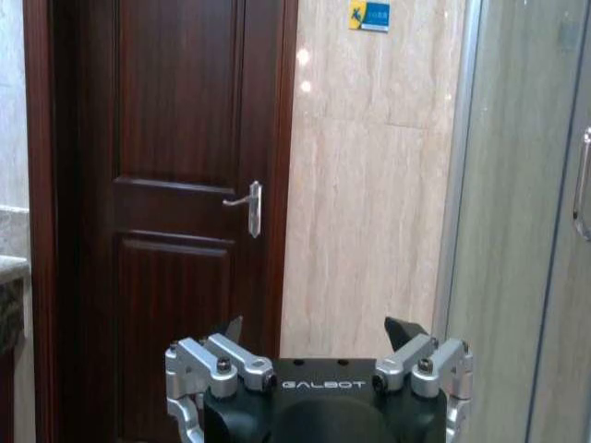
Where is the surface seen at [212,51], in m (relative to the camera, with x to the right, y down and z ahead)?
(-0.282, -0.439, 1.020)

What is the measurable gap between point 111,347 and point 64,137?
57.8cm

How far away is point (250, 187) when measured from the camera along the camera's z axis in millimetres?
1050

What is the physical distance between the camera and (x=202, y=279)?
1.085 m

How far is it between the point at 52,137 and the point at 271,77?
27.65 inches

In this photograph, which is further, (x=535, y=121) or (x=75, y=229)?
(x=75, y=229)

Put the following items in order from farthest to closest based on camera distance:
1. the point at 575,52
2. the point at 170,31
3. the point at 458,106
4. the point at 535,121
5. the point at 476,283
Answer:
the point at 170,31 > the point at 458,106 > the point at 476,283 > the point at 535,121 > the point at 575,52

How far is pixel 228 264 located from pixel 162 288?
9.92 inches

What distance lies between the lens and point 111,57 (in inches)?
40.42

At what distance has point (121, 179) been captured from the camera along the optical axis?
1.058 meters

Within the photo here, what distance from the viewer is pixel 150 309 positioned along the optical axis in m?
1.102

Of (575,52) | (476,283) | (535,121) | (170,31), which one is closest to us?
(575,52)

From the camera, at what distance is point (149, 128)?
1045mm

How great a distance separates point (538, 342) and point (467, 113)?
0.525 meters

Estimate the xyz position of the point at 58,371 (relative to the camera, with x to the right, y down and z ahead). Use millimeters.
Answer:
(-821, 384, 1040)

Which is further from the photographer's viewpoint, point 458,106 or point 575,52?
point 458,106

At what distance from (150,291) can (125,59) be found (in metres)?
0.610

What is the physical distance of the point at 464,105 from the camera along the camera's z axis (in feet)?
2.957

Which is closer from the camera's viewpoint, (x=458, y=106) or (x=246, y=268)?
(x=458, y=106)

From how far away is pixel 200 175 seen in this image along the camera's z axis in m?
1.054

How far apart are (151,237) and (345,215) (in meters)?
0.685

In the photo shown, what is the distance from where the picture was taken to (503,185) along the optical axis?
731 millimetres

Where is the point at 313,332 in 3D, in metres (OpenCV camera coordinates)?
(0.057, 0.267, 0.987)
